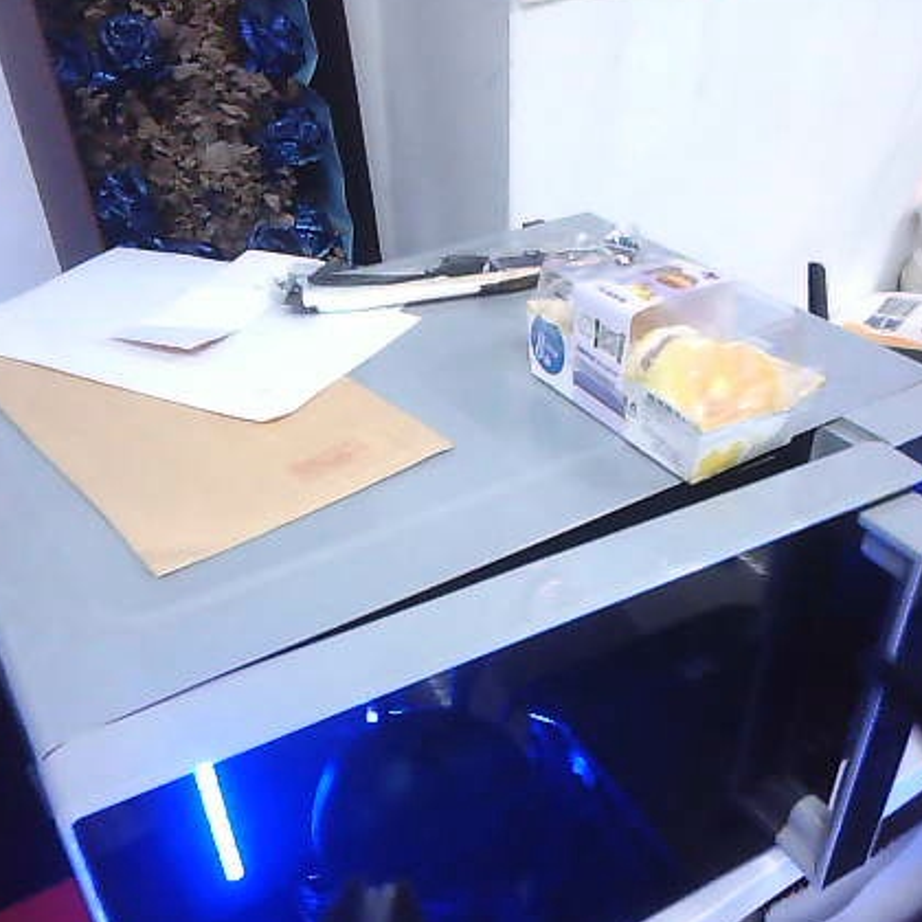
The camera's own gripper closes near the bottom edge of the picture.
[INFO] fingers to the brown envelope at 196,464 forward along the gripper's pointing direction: 32.5 centimetres
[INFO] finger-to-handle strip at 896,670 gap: 40.3 centimetres
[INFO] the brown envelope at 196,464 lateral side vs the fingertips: left
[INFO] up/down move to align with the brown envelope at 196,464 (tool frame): down by 12.1 centimetres
